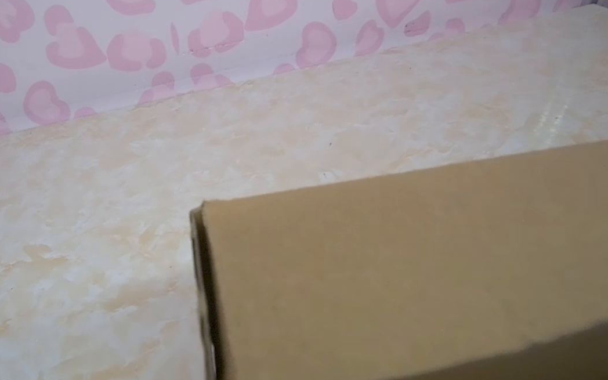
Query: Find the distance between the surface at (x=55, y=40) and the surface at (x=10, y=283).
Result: Looks like 30.5 centimeters.
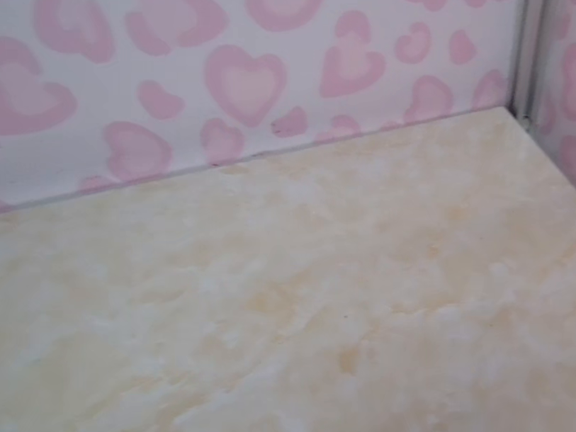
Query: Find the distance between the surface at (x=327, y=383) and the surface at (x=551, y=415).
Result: Looks like 14.4 centimeters.
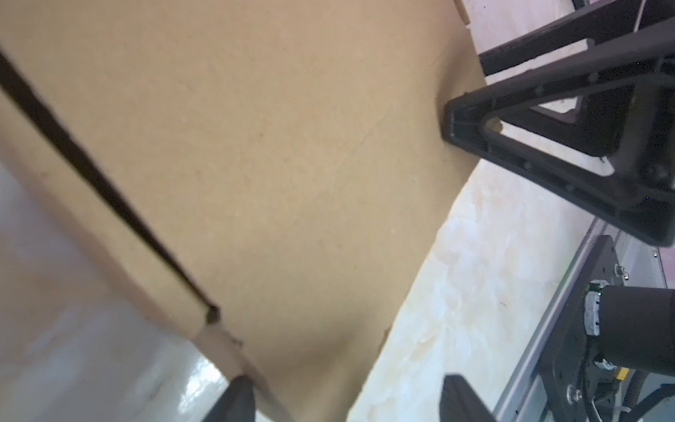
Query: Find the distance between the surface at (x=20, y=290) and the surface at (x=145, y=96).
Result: Looks like 6.8 centimeters.
